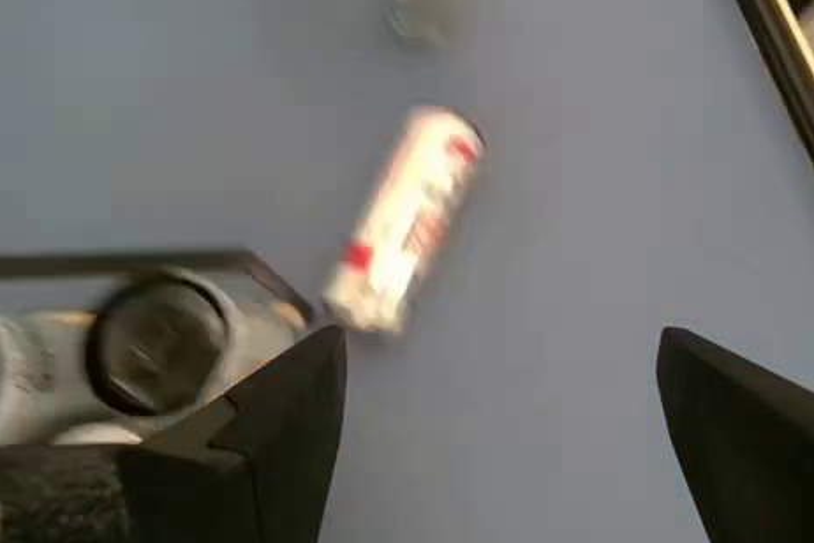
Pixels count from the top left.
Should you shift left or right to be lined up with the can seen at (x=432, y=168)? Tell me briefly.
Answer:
In this image, the can seen at (x=432, y=168) sits on the gripper's left.
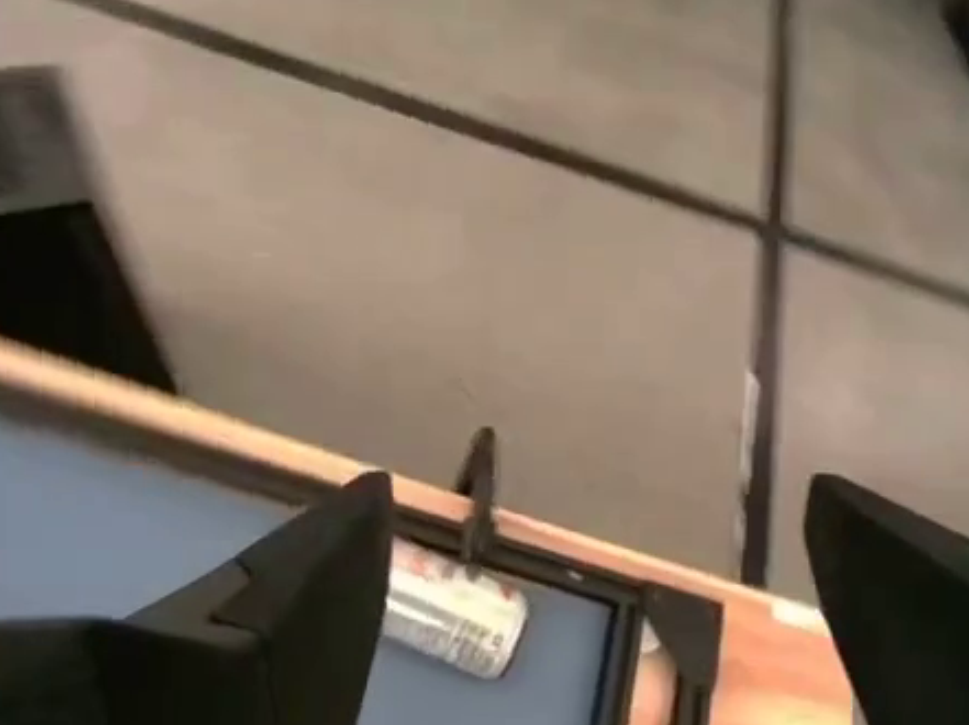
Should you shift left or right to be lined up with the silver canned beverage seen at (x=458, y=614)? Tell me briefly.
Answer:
In this image, the silver canned beverage seen at (x=458, y=614) sits on the gripper's left.
